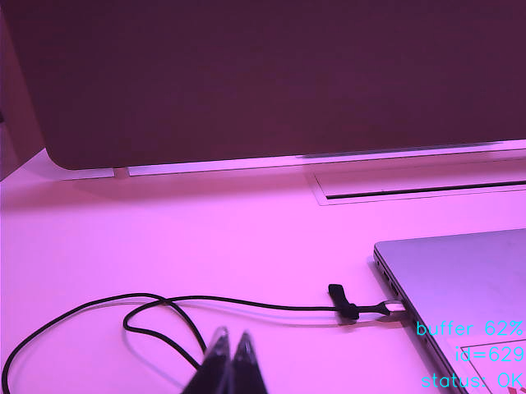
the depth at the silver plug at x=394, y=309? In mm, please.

312 mm

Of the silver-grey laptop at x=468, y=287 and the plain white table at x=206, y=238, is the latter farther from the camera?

Yes

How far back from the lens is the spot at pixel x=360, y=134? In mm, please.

624 mm

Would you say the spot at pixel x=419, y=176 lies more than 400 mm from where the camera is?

Yes

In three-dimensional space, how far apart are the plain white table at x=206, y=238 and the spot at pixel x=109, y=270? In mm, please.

110 mm

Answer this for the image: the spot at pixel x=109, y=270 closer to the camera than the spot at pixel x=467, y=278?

No

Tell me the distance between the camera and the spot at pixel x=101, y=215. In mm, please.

515 mm

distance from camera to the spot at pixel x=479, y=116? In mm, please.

628 mm

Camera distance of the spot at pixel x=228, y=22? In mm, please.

517 mm

